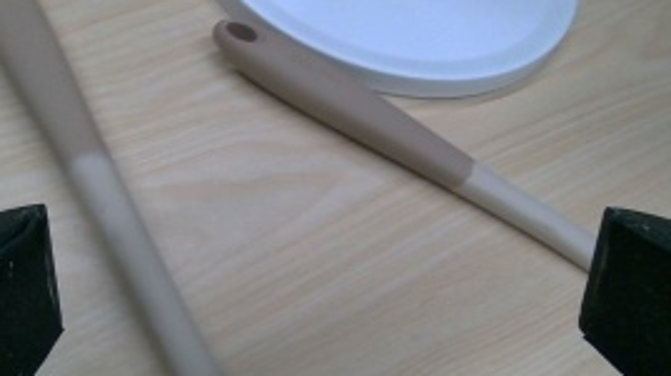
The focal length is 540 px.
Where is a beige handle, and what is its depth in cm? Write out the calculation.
Position in the image: (290, 70)
Edge pixels: (215, 29), (468, 173)
Span in pixels = √((468 − 215)² + (173 − 29)²) = 291 px
Actual span ≈ 11.7 cm
Depth = focal length × actual span ÷ span in pixels = 540 × 11.7 ÷ 291 = 21.7 cm
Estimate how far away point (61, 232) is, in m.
0.184
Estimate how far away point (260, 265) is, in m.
0.193
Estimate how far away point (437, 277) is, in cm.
20.4
